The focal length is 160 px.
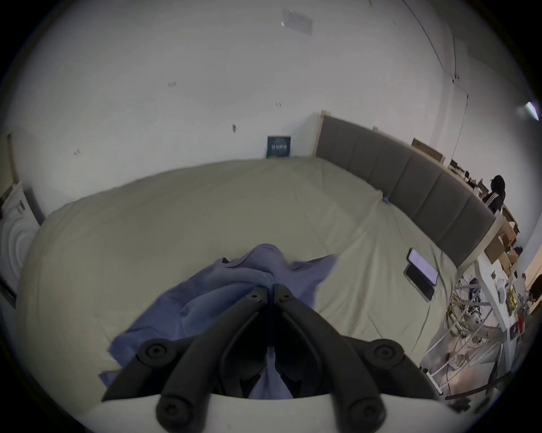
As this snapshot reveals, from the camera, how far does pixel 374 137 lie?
0.62 meters

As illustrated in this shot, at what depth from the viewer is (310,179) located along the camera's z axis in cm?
65.1

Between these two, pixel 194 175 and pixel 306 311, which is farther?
pixel 194 175

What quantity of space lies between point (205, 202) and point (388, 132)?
81.25 inches

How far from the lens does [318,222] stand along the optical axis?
0.46 metres

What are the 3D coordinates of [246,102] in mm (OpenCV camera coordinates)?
(-135, -635, 732)

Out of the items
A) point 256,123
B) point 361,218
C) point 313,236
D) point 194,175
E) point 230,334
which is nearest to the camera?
point 230,334

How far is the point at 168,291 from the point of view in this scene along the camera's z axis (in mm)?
257

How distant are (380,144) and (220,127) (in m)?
0.83

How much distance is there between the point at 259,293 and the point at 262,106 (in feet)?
3.19

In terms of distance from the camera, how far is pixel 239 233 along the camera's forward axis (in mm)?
400

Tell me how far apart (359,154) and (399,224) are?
443 mm

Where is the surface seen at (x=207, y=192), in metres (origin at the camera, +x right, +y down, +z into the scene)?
(-0.221, -0.087, 0.523)

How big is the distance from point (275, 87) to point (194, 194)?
763mm

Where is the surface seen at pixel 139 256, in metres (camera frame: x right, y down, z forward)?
(-0.326, 0.097, 0.302)

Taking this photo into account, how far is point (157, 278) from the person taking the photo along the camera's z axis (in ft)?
0.90

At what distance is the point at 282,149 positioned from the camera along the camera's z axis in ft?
3.35

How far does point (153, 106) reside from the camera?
20.38 inches

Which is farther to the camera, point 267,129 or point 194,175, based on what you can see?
point 267,129

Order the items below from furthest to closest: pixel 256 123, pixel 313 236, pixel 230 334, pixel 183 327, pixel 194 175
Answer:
pixel 256 123 > pixel 194 175 > pixel 313 236 > pixel 183 327 > pixel 230 334

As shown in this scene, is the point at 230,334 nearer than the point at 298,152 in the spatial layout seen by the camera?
Yes

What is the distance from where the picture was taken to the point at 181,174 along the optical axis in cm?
61.0

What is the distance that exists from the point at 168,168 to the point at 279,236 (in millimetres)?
776
